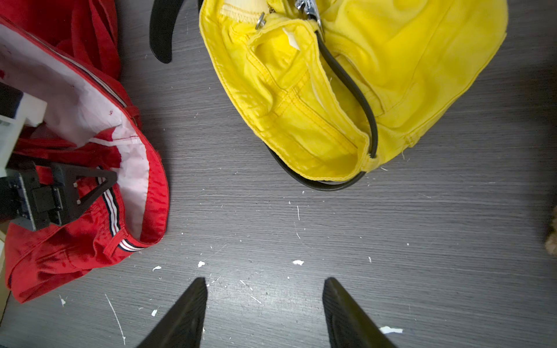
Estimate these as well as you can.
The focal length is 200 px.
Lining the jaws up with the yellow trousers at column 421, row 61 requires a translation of 148 mm right and 96 mm up.
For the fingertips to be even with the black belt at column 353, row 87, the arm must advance 140 mm.
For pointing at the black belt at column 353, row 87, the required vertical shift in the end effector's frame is up.
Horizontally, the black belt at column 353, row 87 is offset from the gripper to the right.
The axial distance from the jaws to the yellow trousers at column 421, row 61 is 155 mm.
